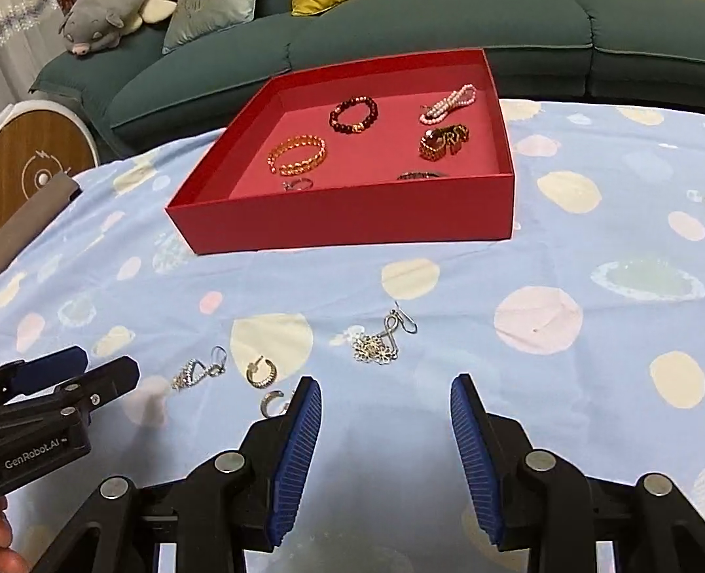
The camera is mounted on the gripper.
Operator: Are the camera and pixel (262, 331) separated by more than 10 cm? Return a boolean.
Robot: True
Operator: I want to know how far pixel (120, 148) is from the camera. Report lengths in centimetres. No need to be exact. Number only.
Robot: 119
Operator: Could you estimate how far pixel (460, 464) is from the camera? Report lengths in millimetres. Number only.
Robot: 160
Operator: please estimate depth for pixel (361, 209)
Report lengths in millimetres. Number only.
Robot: 240
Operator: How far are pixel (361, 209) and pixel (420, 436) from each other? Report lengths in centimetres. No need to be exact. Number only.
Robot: 14
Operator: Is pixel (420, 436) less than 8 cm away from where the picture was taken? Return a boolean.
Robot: False
